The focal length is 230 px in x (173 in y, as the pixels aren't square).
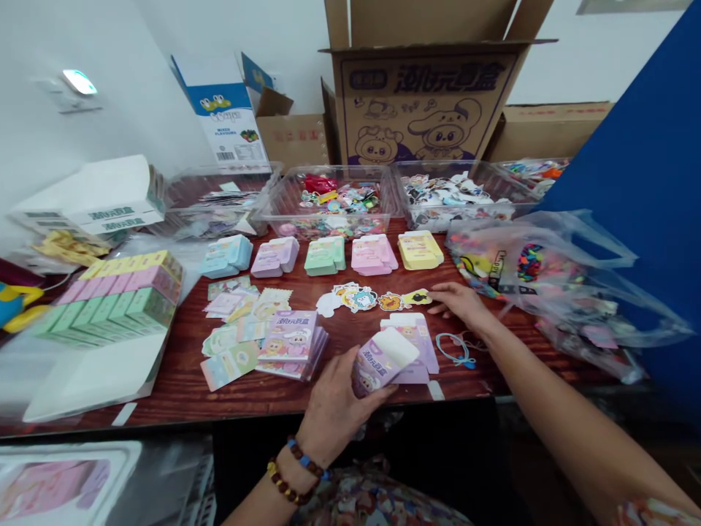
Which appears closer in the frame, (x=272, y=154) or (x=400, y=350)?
(x=400, y=350)

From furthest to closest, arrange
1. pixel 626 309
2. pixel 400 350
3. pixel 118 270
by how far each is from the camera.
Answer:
pixel 118 270 → pixel 626 309 → pixel 400 350

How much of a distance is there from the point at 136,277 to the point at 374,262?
463 millimetres

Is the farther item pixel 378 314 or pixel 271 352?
pixel 378 314

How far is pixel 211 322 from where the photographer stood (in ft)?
1.484

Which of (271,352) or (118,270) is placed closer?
(271,352)

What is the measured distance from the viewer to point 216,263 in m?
0.527

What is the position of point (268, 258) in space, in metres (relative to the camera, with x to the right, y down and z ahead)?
(-0.190, -0.014, 0.541)

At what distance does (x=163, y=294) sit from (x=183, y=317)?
0.072 metres

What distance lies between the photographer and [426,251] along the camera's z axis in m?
0.526

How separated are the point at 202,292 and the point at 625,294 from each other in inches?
31.45

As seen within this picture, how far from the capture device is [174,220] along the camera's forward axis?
0.638 meters

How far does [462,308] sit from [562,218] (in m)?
0.307

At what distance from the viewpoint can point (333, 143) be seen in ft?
3.365

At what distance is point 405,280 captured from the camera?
1.709 ft

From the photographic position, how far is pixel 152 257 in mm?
489

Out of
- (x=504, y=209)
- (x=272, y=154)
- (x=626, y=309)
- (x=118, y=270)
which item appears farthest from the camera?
(x=272, y=154)

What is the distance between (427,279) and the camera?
51.7 centimetres

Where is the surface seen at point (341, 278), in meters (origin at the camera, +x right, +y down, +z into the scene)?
(-0.019, 0.048, 0.529)

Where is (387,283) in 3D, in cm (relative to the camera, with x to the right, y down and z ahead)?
(8.5, 6.1, 51.6)

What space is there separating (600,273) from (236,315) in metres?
0.693

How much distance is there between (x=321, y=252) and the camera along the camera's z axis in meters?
0.543

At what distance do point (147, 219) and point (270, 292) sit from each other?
1.062 feet
